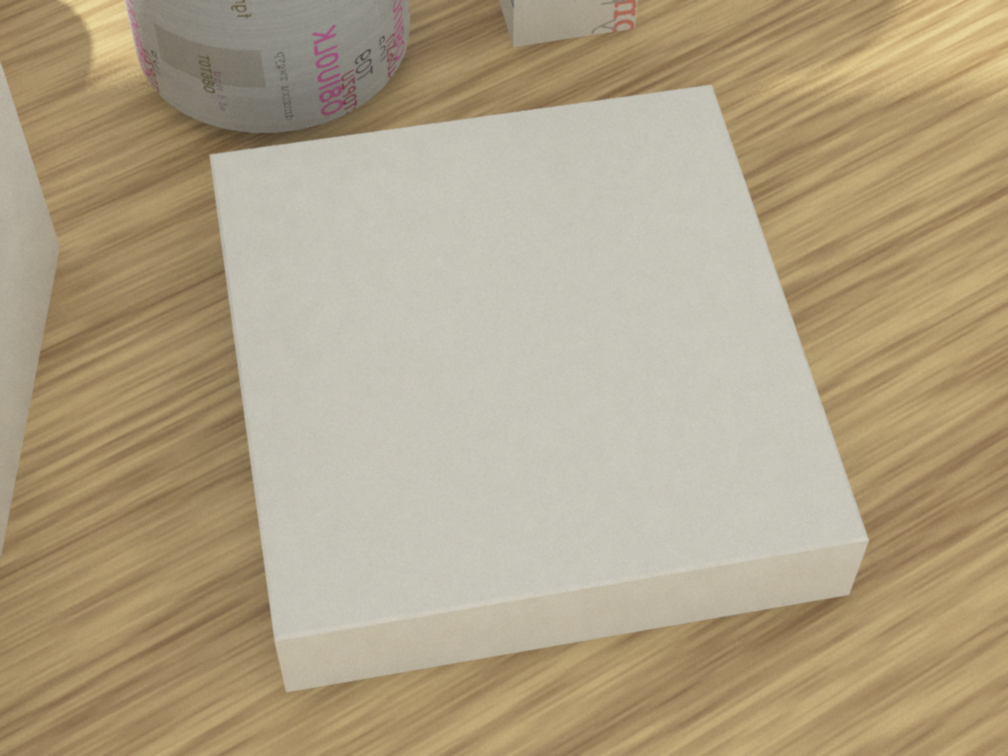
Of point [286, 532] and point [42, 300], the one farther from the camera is point [42, 300].
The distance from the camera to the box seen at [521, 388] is 16.5 in.
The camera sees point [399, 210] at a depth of 17.6 in.
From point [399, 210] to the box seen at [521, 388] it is 2.4 in.
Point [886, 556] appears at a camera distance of 16.8 in.
